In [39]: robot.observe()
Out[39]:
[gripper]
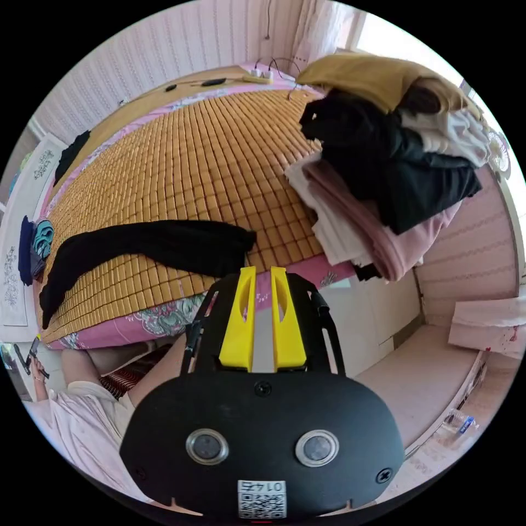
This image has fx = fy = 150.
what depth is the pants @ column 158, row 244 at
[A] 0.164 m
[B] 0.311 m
[B]
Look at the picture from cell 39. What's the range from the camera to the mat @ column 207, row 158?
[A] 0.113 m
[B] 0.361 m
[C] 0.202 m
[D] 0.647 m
[B]
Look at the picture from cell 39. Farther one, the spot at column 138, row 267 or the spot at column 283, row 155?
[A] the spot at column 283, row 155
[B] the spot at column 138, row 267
[A]
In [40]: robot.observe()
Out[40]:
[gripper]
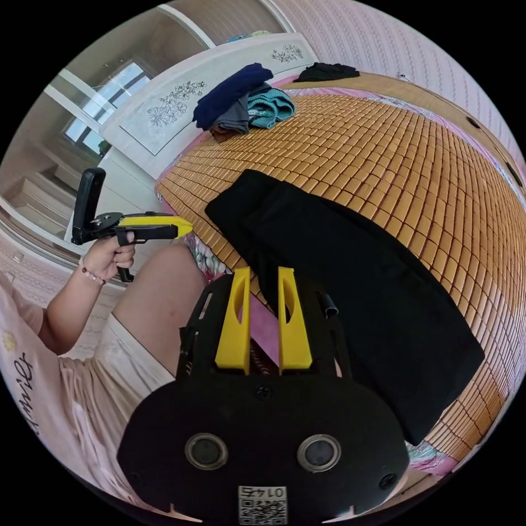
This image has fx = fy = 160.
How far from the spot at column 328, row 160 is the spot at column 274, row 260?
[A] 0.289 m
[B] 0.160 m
[A]
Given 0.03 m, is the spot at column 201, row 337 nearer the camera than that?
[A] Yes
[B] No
[B]
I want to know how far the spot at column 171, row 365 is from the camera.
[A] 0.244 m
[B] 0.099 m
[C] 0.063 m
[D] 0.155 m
[A]
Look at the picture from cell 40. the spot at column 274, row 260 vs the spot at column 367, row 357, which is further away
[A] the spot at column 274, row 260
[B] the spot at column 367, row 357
[A]
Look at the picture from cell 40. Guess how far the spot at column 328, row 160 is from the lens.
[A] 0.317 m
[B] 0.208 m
[A]
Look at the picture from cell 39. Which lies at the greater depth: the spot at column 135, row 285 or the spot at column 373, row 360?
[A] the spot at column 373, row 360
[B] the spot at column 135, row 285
[A]
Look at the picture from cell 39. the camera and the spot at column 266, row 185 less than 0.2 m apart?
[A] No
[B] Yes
[A]
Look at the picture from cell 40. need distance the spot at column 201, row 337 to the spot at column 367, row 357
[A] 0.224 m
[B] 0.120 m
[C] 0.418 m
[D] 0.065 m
[A]
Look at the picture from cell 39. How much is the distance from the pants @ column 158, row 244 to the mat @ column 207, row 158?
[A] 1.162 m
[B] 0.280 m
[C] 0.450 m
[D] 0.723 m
[B]
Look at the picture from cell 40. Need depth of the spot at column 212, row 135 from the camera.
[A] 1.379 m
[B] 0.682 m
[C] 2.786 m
[B]
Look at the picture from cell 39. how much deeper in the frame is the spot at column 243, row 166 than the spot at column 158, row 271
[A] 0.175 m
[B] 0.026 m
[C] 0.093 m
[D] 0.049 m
[D]
